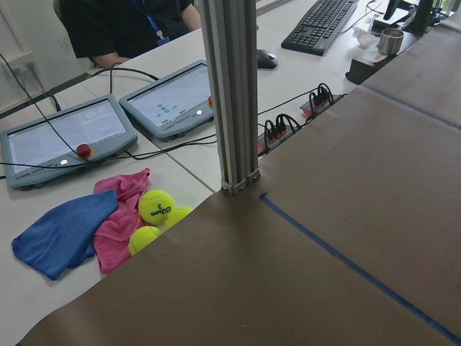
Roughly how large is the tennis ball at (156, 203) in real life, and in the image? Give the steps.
Actual span ≈ 6.0 cm
Endpoints: (145, 220), (164, 192)
Apparent span = √((164 - 145)² + (220 - 192)²) = 34 px
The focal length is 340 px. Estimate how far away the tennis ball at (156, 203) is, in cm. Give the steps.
Distance from the camera = focal length · actual span / apparent span = 340 · 6.0 / 34 = 60.0 cm
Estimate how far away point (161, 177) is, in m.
0.701
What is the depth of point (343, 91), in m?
0.855
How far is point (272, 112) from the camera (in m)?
0.818
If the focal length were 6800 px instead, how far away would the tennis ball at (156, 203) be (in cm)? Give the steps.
Distance from the camera = focal length · actual span / apparent span = 6800 · 6.0 / 34 = 1200.0 cm
